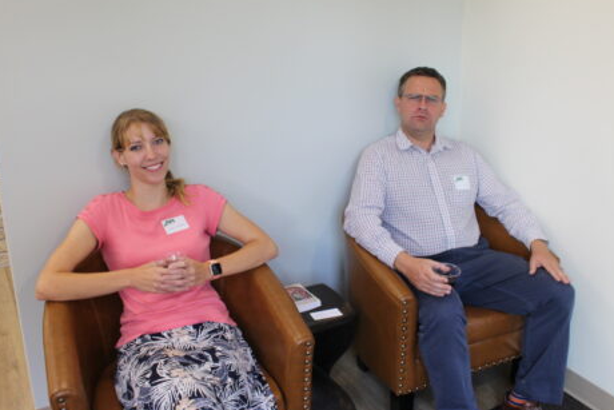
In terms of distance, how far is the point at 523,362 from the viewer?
2.30 meters

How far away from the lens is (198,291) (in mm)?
2120

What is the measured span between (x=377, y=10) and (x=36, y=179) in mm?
1542

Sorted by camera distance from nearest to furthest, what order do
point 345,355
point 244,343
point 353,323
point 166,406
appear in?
point 166,406 → point 244,343 → point 353,323 → point 345,355

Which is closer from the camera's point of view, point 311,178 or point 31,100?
point 31,100

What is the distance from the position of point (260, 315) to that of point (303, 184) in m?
0.80

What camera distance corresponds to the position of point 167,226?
2.11 meters

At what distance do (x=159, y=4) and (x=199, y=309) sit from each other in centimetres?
110

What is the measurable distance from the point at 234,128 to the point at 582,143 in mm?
1375

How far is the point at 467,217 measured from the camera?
2.58 metres

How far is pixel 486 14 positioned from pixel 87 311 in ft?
6.82

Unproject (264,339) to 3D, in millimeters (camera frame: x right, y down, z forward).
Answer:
(-141, 453, 2027)

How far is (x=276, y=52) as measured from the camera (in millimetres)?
2450

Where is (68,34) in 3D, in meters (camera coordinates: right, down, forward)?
(-0.81, -0.58, 2.08)

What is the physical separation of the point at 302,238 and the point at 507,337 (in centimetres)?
98

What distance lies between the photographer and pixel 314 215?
9.00 ft

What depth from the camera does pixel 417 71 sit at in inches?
103

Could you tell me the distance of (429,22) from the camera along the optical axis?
2.76m

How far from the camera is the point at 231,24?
7.65ft

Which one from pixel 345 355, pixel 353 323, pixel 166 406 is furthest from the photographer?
pixel 345 355

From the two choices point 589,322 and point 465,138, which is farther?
point 465,138

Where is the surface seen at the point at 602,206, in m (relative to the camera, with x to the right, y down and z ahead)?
(1.13, 0.01, 2.26)

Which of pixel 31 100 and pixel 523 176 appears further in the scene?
pixel 523 176
